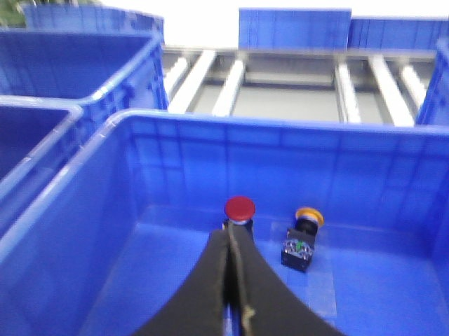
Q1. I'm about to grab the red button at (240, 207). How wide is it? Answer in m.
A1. 0.036

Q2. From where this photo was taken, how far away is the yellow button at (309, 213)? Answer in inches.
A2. 17.3

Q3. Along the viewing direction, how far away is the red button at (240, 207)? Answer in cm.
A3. 40.0

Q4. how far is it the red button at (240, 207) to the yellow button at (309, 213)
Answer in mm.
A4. 98

